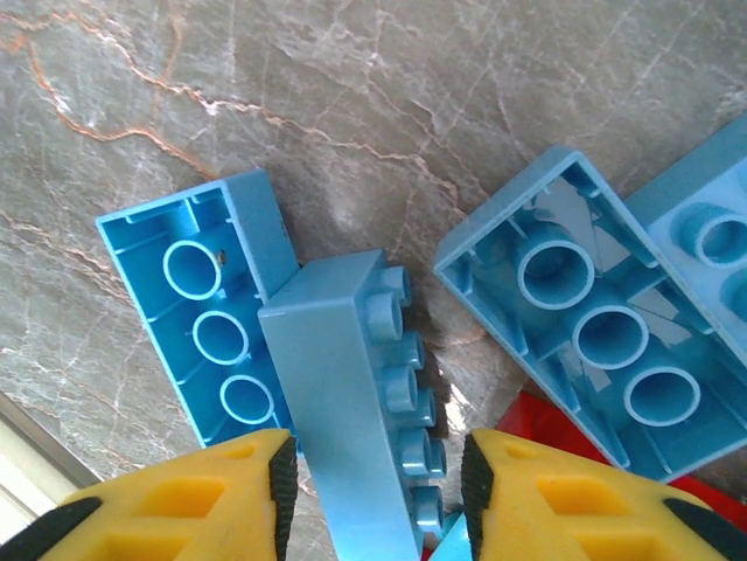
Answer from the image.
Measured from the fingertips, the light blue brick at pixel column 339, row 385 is 1.8 centimeters away.
